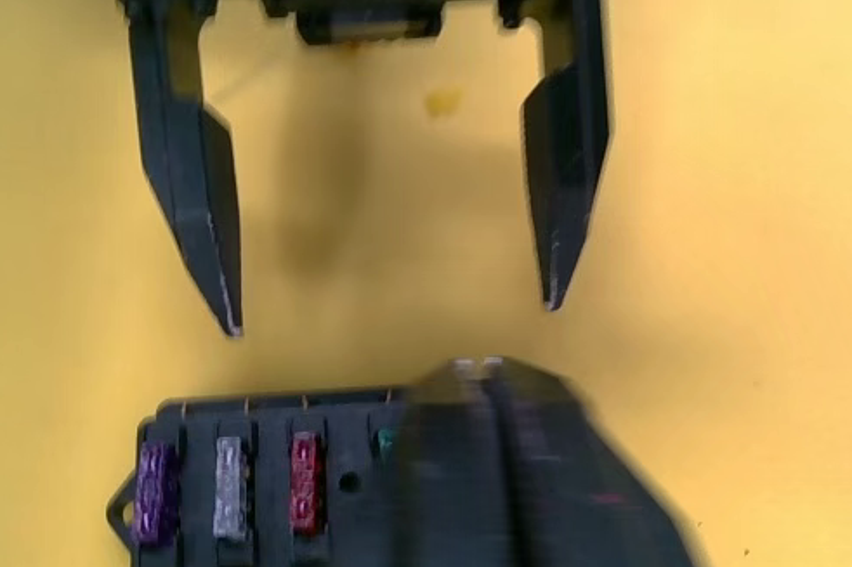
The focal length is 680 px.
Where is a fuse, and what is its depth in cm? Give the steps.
Pixel: (306, 469)
Edges: (307, 432), (307, 534)
Size in the image = 534 − 432 = 102 px
True size ≈ 2.0 cm
Distance from the camera = focal length × true size ÷ size in the image = 680 × 2.0 ÷ 102 = 13.3 cm
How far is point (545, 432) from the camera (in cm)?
7.4
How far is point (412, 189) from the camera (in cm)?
19.4
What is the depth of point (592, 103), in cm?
14.7
